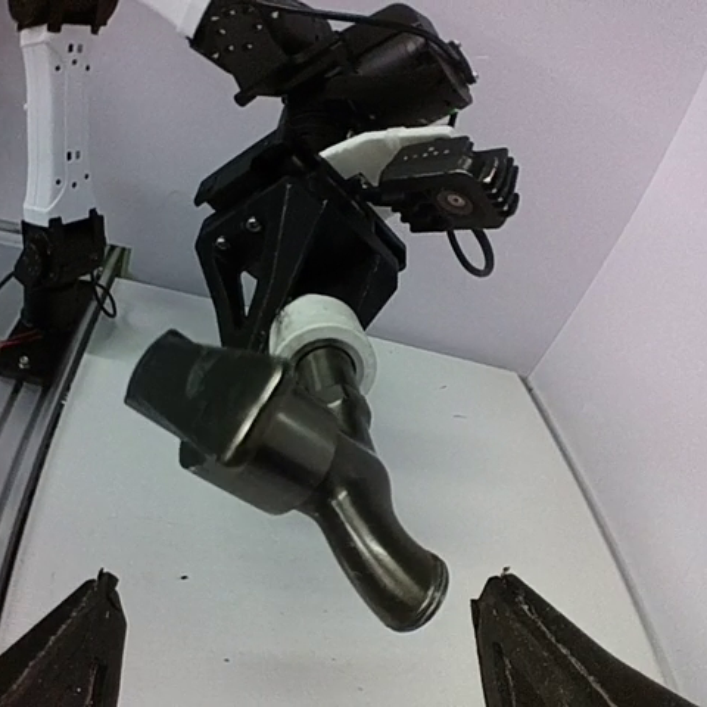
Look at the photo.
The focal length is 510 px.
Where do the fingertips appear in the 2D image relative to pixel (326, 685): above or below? Above.
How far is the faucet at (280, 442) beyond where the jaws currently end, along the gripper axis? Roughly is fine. 2 centimetres.
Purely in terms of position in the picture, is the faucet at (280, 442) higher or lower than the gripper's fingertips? Higher.
